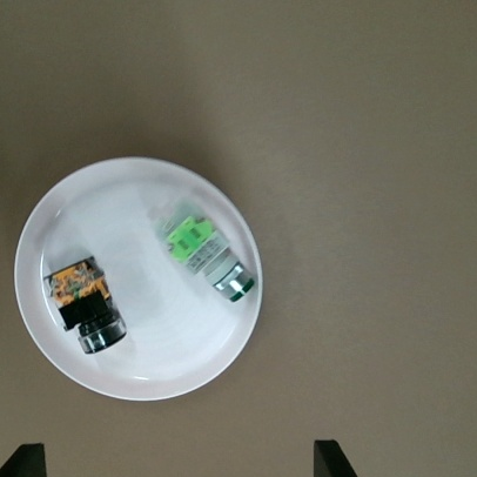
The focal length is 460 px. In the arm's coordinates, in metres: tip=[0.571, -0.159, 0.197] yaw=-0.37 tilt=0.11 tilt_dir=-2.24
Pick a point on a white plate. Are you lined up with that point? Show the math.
White plate: pixel (187, 334)
Spot straight below the gripper: (201, 304)
Gap right in the picture ≈ -0.012 m
Gap up in the picture ≈ -0.024 m
Picture right, in the arm's axes = (cos(yaw), sin(yaw)) = (cos(-0.37), sin(-0.37)) = (0.932, -0.362)
Picture up, in the arm's axes = (-sin(yaw), cos(yaw)) = (0.362, 0.932)
Move = gap right × picture right + gap up × picture up = -0.012 × (0.932, -0.362) + (-0.024) × (0.362, 0.932) = (-0.020, -0.018) m
Target = tip + move = (0.571, -0.159) + (-0.020, -0.018) = (0.551, -0.177) m
Length of the move = √((-0.020)² + (-0.018)²) = 0.027 m
Lined up (within 0.02 m)? 0.027 ≥ 0.02, so no
